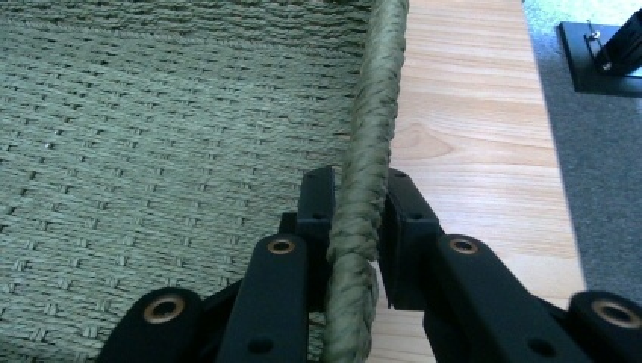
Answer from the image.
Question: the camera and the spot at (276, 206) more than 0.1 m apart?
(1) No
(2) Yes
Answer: 2

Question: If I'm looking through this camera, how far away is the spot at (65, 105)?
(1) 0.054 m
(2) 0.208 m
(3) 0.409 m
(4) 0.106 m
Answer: 2

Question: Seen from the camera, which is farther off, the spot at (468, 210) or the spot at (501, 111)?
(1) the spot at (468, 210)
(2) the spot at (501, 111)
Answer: 2

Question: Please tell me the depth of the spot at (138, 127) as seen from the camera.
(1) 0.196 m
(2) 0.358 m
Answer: 1

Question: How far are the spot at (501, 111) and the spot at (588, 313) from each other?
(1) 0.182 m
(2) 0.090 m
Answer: 1

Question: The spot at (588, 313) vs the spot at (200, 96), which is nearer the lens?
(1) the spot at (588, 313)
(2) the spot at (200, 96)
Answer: 1

